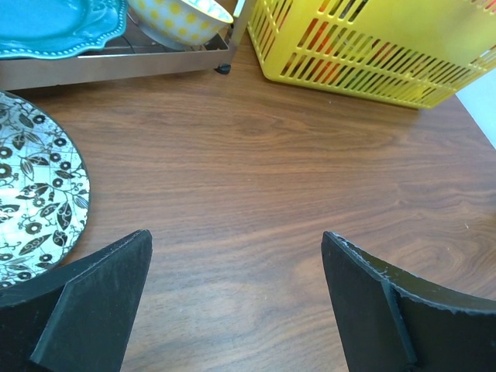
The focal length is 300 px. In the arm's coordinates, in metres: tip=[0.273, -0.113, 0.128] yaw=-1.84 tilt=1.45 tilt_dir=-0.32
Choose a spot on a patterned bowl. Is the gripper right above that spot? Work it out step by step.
Patterned bowl: at (178, 23)
Spot straight below the gripper: (184, 297)
Offset right in the picture ≈ -0.052 m
Offset up in the picture ≈ 0.227 m
Picture right, in the arm's axes = (cos(yaw), sin(yaw)) = (cos(-1.84), sin(-1.84)) = (-0.266, -0.964)
Picture up, in the arm's axes = (-sin(yaw), cos(yaw)) = (0.964, -0.266)
Move = offset right × picture right + offset up × picture up = -0.052 × (-0.266, -0.964) + 0.227 × (0.964, -0.266) = (0.233, -0.010) m
Goal = tip + move = (0.273, -0.113) + (0.233, -0.010) = (0.506, -0.123) m
Length of the move = √(0.233² + (-0.010)²) = 0.233 m
Lined up (within 0.02 m)? 0.233 ≥ 0.02, so no
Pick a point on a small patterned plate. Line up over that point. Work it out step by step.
Small patterned plate: at (43, 176)
Spot straight below the gripper: (184, 297)
Offset right in the picture ≈ -0.120 m
Offset up in the picture ≈ 0.072 m
Picture right, in the arm's axes = (cos(yaw), sin(yaw)) = (cos(-1.84), sin(-1.84)) = (-0.266, -0.964)
Picture up, in the arm's axes = (-sin(yaw), cos(yaw)) = (0.964, -0.266)
Move = offset right × picture right + offset up × picture up = -0.120 × (-0.266, -0.964) + 0.072 × (0.964, -0.266) = (0.101, 0.097) m
Goal = tip + move = (0.273, -0.113) + (0.101, 0.097) = (0.374, -0.016) m
Length of the move = √(0.101² + 0.097²) = 0.140 m
Lined up to begin with (within 0.02 m)? 0.140 ≥ 0.02, so no
